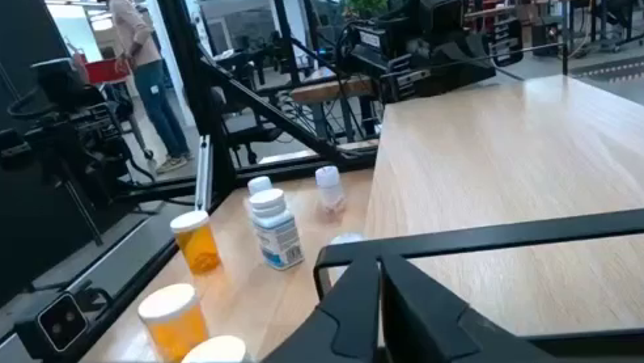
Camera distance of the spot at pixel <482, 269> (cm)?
Around 14.8 centimeters.

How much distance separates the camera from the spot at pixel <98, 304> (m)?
Around 0.481 meters.

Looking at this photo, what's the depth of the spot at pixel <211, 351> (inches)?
Around 9.7 inches.

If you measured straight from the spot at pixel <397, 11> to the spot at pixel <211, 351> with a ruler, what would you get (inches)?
Around 19.9 inches.

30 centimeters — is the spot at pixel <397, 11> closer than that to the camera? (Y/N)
N.

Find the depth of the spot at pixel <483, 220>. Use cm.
Around 19.2 centimeters.

